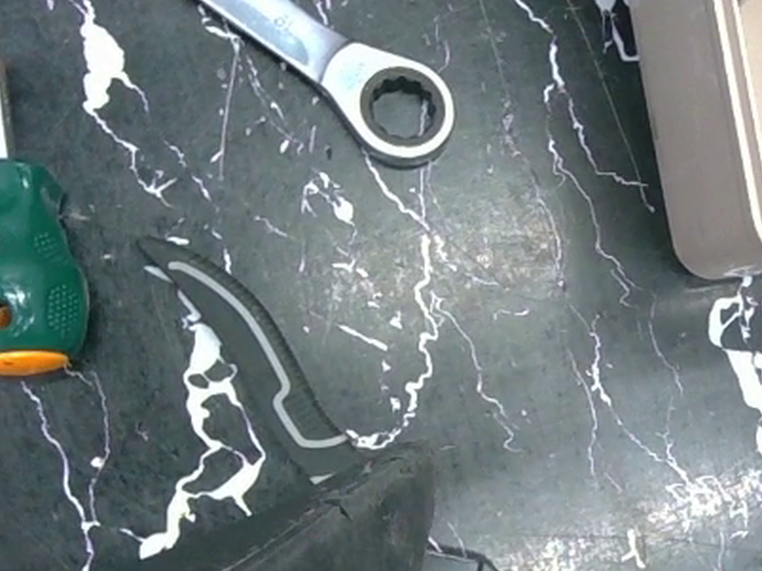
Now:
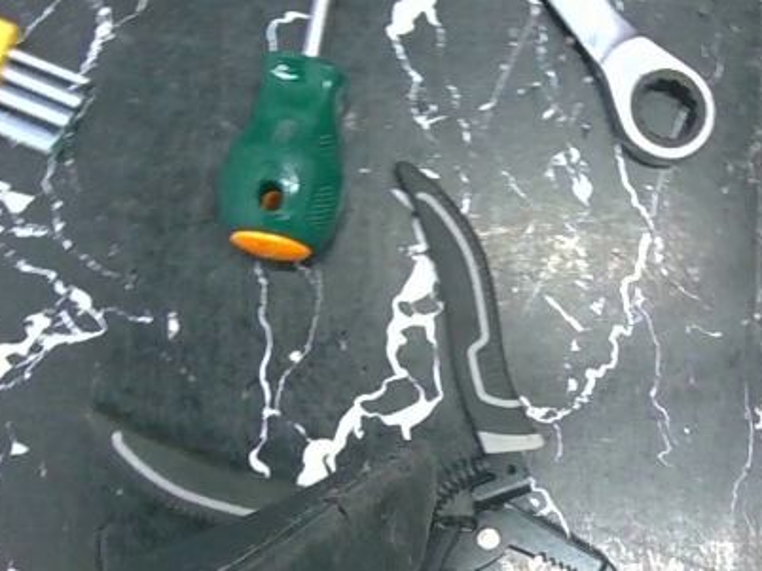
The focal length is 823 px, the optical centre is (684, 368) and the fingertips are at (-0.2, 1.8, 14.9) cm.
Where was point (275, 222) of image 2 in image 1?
[14, 338]
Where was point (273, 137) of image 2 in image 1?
out of view
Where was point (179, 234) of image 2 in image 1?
out of view
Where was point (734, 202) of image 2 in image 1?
[502, 179]
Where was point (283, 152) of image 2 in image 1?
out of view
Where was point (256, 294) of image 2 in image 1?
[33, 413]
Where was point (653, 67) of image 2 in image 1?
[374, 70]
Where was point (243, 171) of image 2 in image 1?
out of view
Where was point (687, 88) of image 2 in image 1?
[416, 81]
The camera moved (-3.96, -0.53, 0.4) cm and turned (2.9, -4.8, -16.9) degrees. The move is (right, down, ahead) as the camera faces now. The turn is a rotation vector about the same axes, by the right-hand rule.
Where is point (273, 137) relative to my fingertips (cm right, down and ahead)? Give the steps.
In image 1: out of view, so can't triangulate
Estimated depth ≈ 23.7 cm
Right of the camera ≈ -12.0 cm
Down from the camera ≈ -6.7 cm
From the fingertips = (right, down, depth) - fingertips = (-12.0, -6.7, 23.7) - (-0.2, 1.8, 14.9) = (-11.8, -8.5, 8.8) cm
If I closed now, would that point be between the fingertips? no
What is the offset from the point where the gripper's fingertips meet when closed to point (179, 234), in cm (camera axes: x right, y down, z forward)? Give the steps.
In image 1: out of view, so can't triangulate
Estimated depth ≈ 25.7 cm
Right of the camera ≈ -16.0 cm
Down from the camera ≈ -4.2 cm
From the fingertips = (right, down, depth) - fingertips = (-16.0, -4.2, 25.7) - (-0.2, 1.8, 14.9) = (-15.8, -6.0, 10.8) cm
If I closed now, would that point be between the fingertips? no
